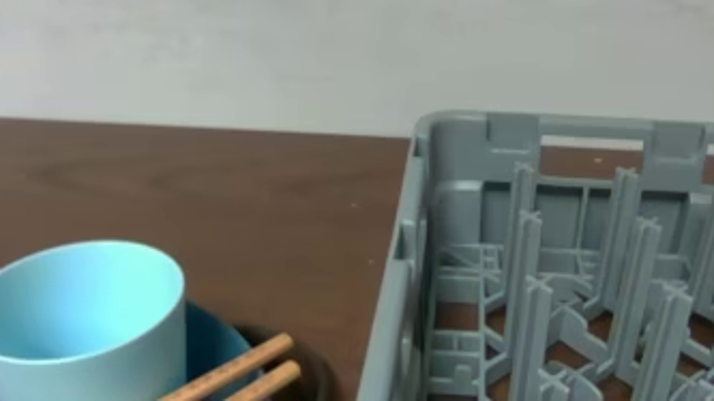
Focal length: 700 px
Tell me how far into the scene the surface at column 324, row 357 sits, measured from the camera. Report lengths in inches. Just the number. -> 14.3
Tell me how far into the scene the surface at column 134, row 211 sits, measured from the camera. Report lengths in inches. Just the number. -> 19.8
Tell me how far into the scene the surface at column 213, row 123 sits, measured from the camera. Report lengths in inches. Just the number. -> 24.9
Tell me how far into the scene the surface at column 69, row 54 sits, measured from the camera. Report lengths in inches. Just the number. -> 24.7
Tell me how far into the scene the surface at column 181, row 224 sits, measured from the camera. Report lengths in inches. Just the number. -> 19.1
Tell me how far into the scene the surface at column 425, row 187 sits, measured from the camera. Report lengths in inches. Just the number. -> 13.0
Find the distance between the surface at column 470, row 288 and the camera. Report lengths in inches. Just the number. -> 15.6
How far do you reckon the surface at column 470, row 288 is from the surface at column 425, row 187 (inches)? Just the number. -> 3.6
